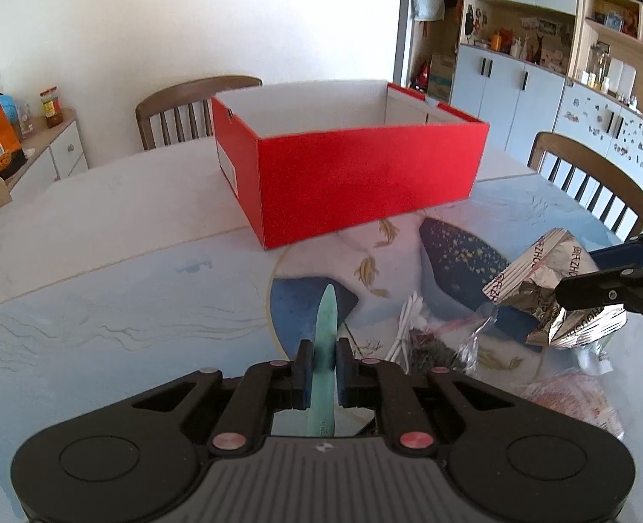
Is pixel (521, 367) more remote from the camera than the pale green flat stick @ (327, 328)? Return a boolean.
Answer: true
Of the open red box @ (352, 174) and the pink packet @ (570, 396), which one is farther from the camera? Answer in a sentence.
Answer: In this photo, of the pink packet @ (570, 396) and the open red box @ (352, 174), the more distant one is the open red box.
Is pixel (491, 42) or pixel (184, 261) the nearer one? Answer in a sentence.
Answer: Between pixel (491, 42) and pixel (184, 261), the one more in the foreground is pixel (184, 261).
Looking at this photo, what's the depth of pixel (231, 2), in mm? Answer in a sentence.
Answer: The z-distance from the camera to pixel (231, 2) is 789 mm.
